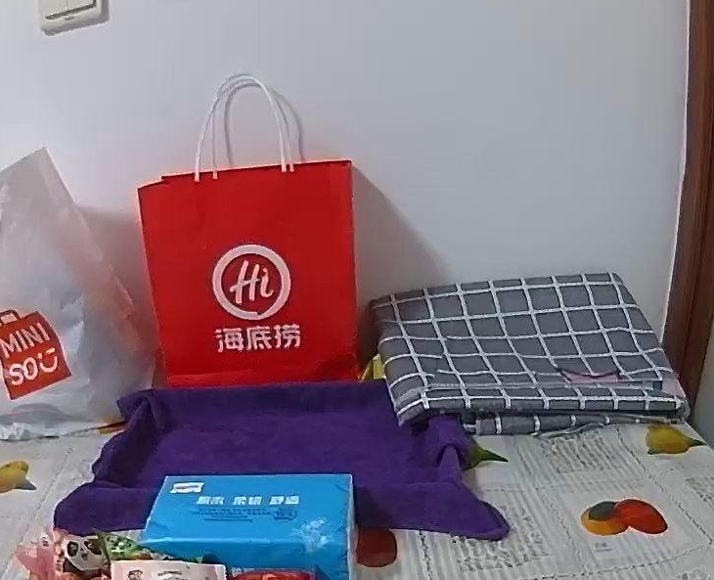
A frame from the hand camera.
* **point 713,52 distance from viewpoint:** 65 cm
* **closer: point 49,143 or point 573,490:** Point 573,490
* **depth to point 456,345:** 69 cm
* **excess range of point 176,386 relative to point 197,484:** 23 cm
